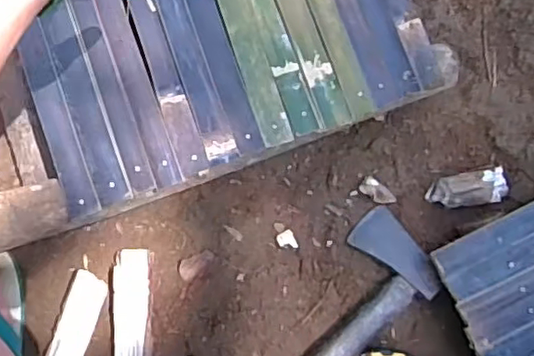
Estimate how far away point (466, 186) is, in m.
0.75
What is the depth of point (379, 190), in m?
0.77
